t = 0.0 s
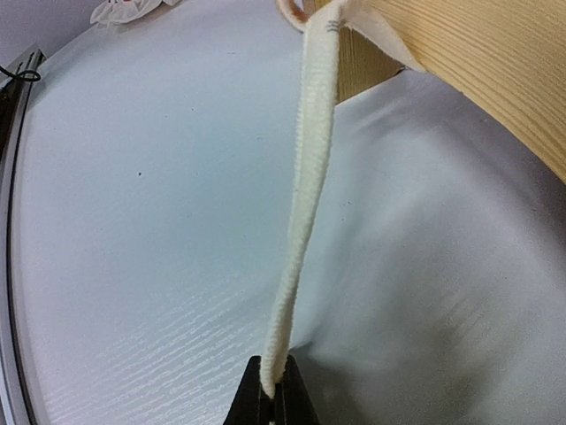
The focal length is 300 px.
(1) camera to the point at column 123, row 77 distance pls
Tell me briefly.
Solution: It's about 225 millimetres away.
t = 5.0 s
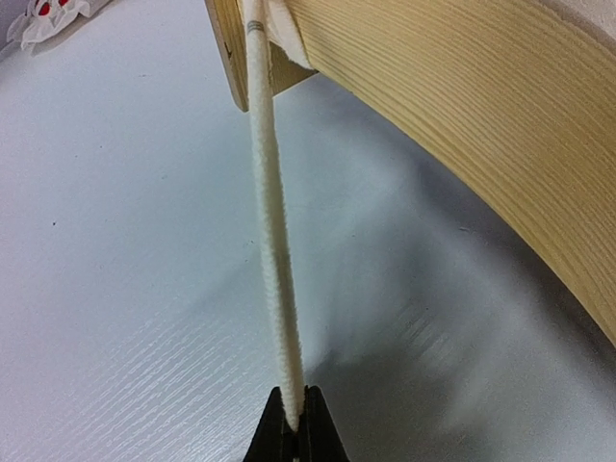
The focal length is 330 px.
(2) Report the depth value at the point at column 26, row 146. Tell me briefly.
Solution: 174 millimetres or so.
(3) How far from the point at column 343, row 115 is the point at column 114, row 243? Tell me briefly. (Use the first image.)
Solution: approx 133 millimetres
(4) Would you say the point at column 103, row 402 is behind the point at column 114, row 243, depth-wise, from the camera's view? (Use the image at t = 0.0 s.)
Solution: No.
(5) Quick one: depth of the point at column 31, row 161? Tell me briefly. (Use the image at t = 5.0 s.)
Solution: Roughly 167 millimetres from the viewpoint.
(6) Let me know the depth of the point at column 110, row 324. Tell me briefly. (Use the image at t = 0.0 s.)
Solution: It's about 117 millimetres away.
